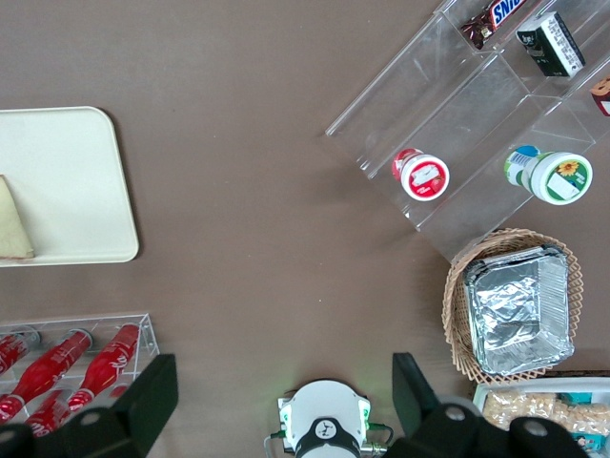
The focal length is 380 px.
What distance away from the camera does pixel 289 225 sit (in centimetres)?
63.6

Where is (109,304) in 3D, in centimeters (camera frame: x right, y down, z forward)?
(-36.6, 14.3, 69.0)

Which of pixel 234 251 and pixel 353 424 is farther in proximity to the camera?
pixel 353 424

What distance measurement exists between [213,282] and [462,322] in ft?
1.452

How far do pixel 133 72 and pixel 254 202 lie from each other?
0.849ft

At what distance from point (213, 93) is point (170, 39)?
3.57 inches

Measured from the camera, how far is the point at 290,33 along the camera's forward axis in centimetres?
54.3

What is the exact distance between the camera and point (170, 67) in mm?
556

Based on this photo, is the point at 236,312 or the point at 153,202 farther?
the point at 236,312

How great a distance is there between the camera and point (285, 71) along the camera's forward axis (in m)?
0.559

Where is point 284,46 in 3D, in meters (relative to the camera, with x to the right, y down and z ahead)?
(-0.038, -0.260, 0.548)

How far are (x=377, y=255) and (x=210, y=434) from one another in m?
0.522

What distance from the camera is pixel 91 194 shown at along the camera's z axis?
0.617 metres

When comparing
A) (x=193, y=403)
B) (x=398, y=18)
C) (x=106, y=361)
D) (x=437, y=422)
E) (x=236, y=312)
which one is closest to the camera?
(x=437, y=422)

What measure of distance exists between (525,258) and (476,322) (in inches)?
4.88

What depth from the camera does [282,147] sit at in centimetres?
59.4

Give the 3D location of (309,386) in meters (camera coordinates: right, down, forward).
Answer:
(-0.003, 0.311, 0.733)

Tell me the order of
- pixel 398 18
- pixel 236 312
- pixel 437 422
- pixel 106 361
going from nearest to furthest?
1. pixel 437 422
2. pixel 398 18
3. pixel 106 361
4. pixel 236 312

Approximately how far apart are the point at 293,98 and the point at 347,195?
0.567 ft

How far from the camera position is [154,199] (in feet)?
2.037

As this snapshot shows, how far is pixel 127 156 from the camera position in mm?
597

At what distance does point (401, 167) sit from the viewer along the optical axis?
0.446 m
